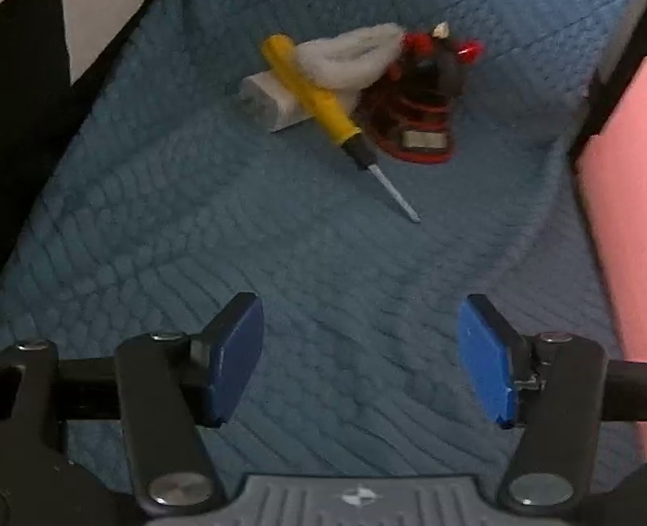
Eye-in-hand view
Tell me how far into the scene the spot at pixel <294, 194> sits, measured from the camera.
1. 40.6 cm
2. 59.3 cm
3. 86.7 cm
4. 27.8 cm
1
If I drew a straight line from the spot at pixel <354, 358> to the spot at pixel <80, 46>, how long would it be?
1. 25.1 cm
2. 12.5 cm
1
What's the camera's distance to the spot at pixel <169, 46>?
1. 11.5 cm
2. 27.8 cm
3. 43.1 cm
4. 17.9 cm
3
What's the z-distance of the spot at pixel <420, 254> from the camera?
1. 56.6 cm
2. 40.3 cm
2
If I'm looking through this camera, how far away is the spot at pixel <354, 358>?
1. 62.0 cm
2. 19.4 cm
3. 34.7 cm
3
Which is nearer to the camera, would you say: the spot at pixel <494, 138> or the spot at pixel <625, 287>?
1. the spot at pixel <494, 138>
2. the spot at pixel <625, 287>
2
please estimate depth for the spot at pixel <80, 46>
1. 48.6 cm
2. 68.2 cm
3. 24.7 cm
4. 34.7 cm
4
If you stretched a string from the spot at pixel <494, 138> straight to the spot at pixel <625, 287>, how long would it be?
1. 7.2 cm
2. 17.8 cm
3. 4.6 cm
4. 11.3 cm
2
